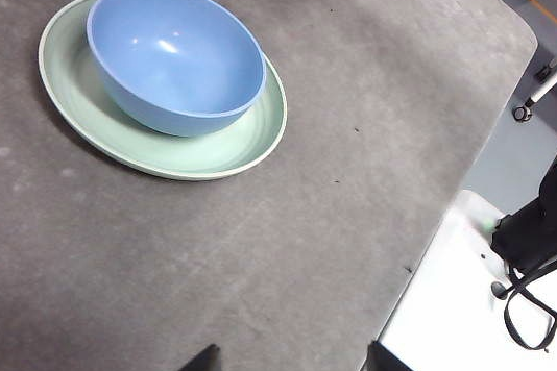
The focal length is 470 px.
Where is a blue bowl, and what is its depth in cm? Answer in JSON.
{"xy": [182, 66], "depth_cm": 42.2}
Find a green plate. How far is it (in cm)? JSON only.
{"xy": [223, 153], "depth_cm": 40.5}
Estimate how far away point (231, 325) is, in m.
0.339
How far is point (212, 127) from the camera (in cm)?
36.9
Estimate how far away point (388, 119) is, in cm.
52.7
